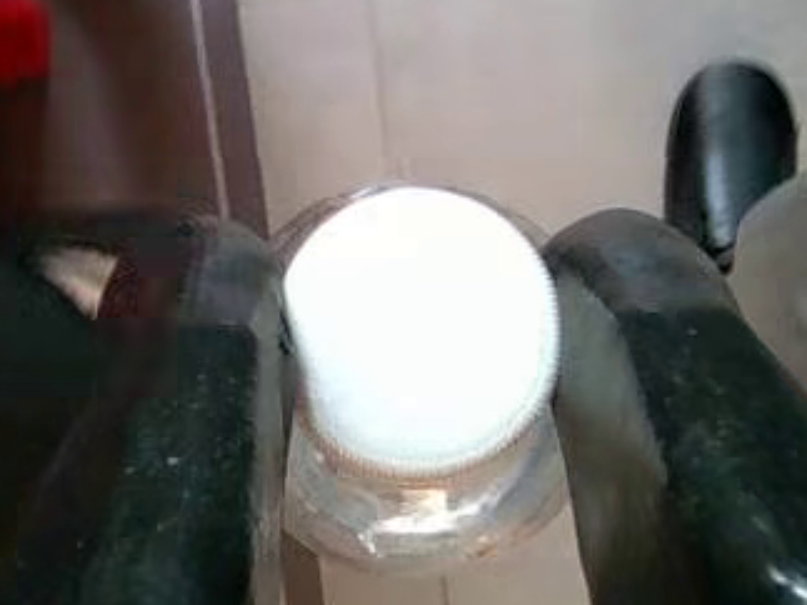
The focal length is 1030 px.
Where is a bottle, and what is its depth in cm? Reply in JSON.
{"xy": [423, 361], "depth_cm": 9.0}
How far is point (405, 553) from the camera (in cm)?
10.2
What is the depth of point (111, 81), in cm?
71.3
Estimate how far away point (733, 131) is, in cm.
59.3
